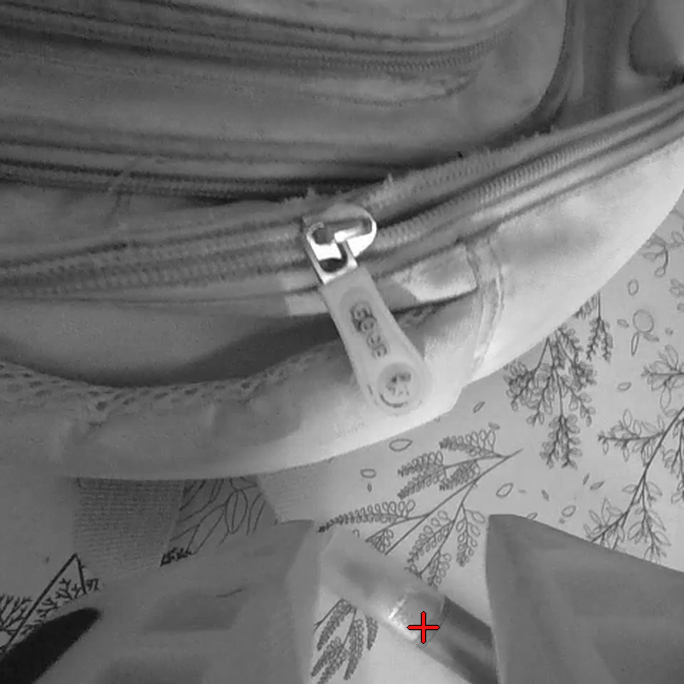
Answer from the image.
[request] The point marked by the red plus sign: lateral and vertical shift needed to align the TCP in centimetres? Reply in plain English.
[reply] 0.7 cm to the right and 6.9 cm down to line up with the point marked by the red plus sign.
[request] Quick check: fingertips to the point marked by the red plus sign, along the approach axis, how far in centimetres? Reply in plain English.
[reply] Estimated 3.6 cm.
